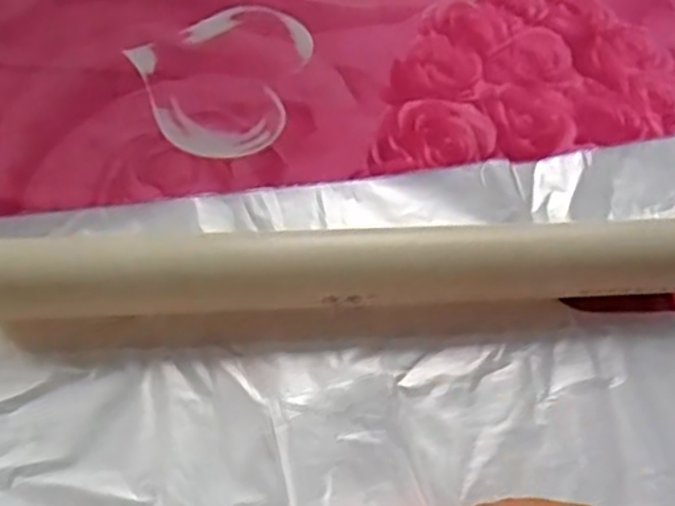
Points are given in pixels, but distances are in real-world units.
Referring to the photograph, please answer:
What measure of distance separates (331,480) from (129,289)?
0.127 metres

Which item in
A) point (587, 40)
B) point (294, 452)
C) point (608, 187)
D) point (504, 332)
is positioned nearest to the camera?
point (294, 452)

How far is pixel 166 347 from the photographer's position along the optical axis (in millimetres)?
371

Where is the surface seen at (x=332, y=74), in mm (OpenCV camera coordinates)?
(-3, -113, 476)

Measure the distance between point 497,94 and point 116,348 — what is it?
27.6 cm

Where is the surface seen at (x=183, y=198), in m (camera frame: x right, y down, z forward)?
(-0.084, -0.030, 0.413)

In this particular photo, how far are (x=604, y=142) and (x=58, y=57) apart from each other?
34.0cm

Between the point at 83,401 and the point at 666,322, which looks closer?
the point at 83,401

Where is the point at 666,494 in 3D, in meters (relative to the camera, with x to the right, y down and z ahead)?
(0.151, 0.111, 0.347)

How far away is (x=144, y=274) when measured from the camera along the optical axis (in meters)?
0.348

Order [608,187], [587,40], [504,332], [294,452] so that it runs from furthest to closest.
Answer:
[587,40]
[608,187]
[504,332]
[294,452]

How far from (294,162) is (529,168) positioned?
0.449 feet

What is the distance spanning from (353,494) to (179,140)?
0.755 ft

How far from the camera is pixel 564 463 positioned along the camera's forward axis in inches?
13.90

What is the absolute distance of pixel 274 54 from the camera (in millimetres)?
484

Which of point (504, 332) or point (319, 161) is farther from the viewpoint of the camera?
point (319, 161)

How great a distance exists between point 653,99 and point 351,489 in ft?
1.036

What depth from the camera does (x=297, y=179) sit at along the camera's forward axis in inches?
16.97

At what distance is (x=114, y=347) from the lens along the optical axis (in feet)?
1.211

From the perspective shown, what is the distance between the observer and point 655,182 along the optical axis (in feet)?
1.449

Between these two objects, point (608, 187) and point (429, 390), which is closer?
point (429, 390)

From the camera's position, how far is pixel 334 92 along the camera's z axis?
1.537 feet

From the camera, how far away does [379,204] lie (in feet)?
1.373
